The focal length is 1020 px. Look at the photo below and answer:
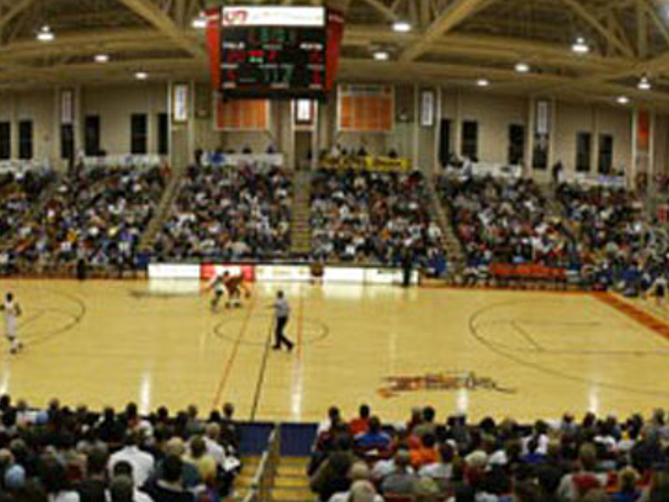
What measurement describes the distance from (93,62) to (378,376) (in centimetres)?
2481

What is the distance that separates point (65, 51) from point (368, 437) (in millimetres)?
26433

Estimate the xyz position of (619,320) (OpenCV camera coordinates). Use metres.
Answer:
(8.75, 2.15, 31.62)

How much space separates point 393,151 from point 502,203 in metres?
6.65

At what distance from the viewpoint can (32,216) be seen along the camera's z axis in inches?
1741

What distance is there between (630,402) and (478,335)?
7.07m

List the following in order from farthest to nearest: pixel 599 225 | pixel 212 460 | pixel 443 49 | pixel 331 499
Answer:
pixel 599 225, pixel 443 49, pixel 212 460, pixel 331 499

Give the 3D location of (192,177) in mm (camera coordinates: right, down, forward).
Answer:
(-6558, -3381, 46700)

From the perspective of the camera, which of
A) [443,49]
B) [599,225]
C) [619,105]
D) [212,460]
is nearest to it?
[212,460]

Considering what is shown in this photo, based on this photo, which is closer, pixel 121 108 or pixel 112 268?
pixel 112 268

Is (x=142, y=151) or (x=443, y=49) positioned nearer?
(x=443, y=49)

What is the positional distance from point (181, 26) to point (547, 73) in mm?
20269

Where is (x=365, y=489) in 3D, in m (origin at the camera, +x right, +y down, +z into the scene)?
(0.23, 1.79, 7.58)

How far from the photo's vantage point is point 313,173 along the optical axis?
47.5 metres

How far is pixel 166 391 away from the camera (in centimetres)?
2068

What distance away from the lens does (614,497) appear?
9532 mm

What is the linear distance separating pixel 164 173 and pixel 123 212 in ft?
14.8

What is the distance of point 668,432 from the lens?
13.9 m

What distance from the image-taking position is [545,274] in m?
39.0

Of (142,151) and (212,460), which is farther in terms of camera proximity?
(142,151)

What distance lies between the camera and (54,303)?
3147cm

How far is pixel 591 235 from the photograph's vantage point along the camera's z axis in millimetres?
43519

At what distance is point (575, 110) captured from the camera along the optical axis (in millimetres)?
52717
